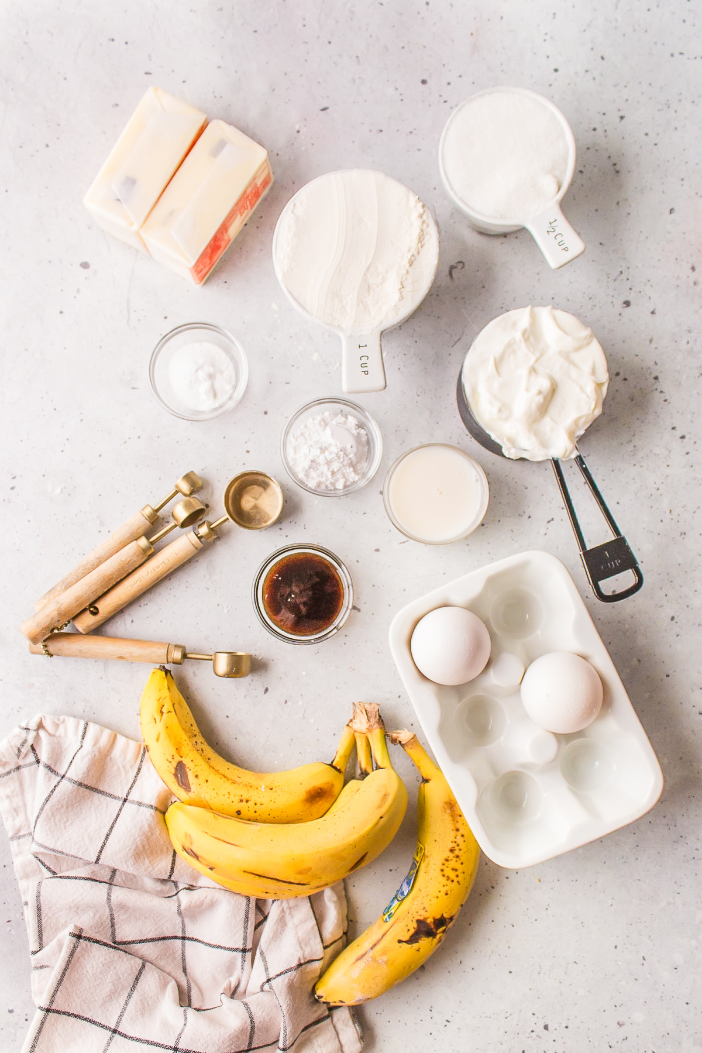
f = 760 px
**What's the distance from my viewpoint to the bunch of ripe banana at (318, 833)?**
40.7 centimeters.

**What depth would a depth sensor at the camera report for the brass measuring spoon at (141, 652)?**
45.1 centimeters.

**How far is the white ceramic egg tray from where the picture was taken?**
42.5 centimeters.

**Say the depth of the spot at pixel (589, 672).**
39.4 centimeters.

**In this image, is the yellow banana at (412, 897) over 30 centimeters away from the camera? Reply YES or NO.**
YES.

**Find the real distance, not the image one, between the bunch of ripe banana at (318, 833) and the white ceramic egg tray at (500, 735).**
11.2 centimeters.

